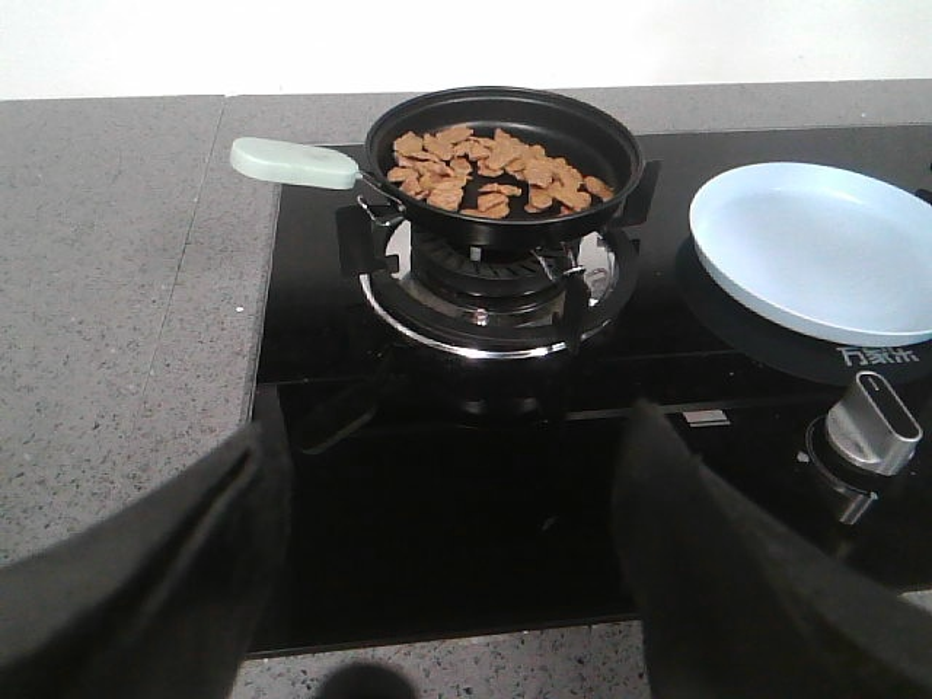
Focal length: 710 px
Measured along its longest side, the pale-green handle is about 0.06 m.
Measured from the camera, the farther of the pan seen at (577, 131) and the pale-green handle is the pan.
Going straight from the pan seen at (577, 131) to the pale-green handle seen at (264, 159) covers 0.21 m.
